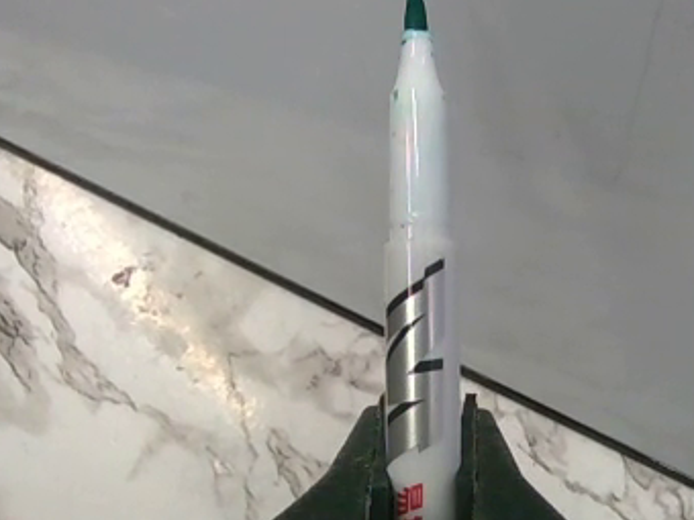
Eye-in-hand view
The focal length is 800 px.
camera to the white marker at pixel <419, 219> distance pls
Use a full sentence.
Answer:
In camera coordinates, the white marker at pixel <419, 219> has a depth of 10.9 cm.
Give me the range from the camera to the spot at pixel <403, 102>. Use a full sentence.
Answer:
The picture puts the spot at pixel <403, 102> at a depth of 11.4 cm.
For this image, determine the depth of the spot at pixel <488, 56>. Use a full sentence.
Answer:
Measured from the camera, the spot at pixel <488, 56> is 29.4 cm away.
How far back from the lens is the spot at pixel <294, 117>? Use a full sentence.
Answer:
The distance from the camera to the spot at pixel <294, 117> is 30.5 cm.
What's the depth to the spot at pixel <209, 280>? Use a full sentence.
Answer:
Along the camera's viewing axis, the spot at pixel <209, 280> is 30.3 cm out.
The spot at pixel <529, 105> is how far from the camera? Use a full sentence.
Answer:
From the viewpoint of this photo, the spot at pixel <529, 105> is 28.8 cm away.
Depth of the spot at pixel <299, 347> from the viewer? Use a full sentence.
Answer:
Relative to the camera, the spot at pixel <299, 347> sits at a depth of 29.2 cm.
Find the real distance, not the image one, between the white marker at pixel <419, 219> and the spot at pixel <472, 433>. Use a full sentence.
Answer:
Between the white marker at pixel <419, 219> and the spot at pixel <472, 433>, the distance is 3.9 cm.
